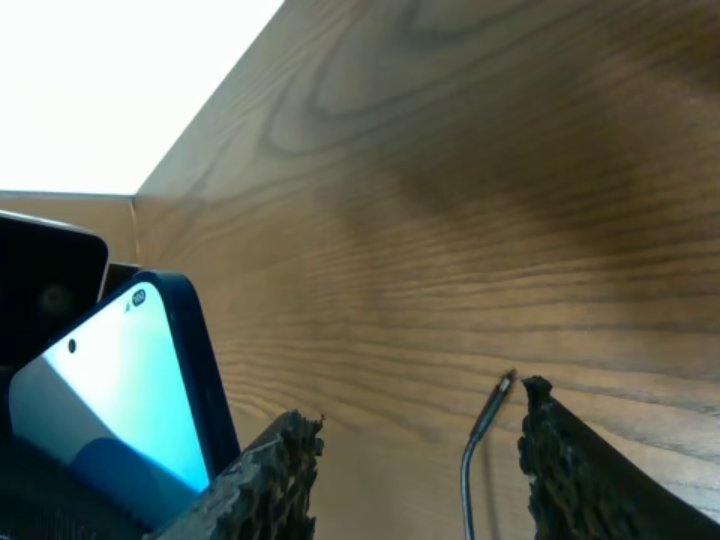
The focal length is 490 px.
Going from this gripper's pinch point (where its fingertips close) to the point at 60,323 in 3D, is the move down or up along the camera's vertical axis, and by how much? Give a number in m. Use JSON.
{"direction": "up", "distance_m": 0.018}

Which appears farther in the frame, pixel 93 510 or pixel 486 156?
pixel 486 156

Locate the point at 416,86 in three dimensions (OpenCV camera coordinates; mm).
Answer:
(34, -109, 285)

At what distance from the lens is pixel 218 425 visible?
0.093m

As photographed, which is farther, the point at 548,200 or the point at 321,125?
the point at 321,125

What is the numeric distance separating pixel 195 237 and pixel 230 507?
58.7cm

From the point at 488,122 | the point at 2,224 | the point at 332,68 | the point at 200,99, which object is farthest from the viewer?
the point at 200,99

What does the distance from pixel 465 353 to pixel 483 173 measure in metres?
0.098

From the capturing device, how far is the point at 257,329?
486mm

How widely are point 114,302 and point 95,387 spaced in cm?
2.0

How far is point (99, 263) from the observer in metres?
0.157

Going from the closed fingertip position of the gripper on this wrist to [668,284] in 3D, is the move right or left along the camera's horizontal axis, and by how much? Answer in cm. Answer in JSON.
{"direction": "right", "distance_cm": 11.1}

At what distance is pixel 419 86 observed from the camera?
283 millimetres

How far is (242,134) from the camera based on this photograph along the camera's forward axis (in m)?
0.489

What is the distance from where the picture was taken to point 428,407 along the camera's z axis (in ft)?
0.961

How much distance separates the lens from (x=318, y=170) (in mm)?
378

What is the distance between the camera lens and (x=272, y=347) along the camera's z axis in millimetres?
461

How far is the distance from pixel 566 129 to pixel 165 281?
0.594 ft

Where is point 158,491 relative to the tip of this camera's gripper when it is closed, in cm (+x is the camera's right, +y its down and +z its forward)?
(-4.6, 0.8, 0.2)

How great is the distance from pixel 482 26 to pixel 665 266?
0.149 metres

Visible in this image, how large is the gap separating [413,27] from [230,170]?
0.291 meters

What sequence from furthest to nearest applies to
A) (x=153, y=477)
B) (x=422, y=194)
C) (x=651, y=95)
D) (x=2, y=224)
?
(x=422, y=194) → (x=651, y=95) → (x=2, y=224) → (x=153, y=477)

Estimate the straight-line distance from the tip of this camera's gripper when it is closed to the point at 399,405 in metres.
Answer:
0.227

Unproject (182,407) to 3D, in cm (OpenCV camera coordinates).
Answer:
(-3.3, 2.5, 9.3)

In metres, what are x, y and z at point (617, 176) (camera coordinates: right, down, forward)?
(0.106, -0.039, 0.192)

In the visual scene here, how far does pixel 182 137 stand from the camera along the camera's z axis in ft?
2.088

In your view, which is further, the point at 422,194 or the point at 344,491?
the point at 344,491
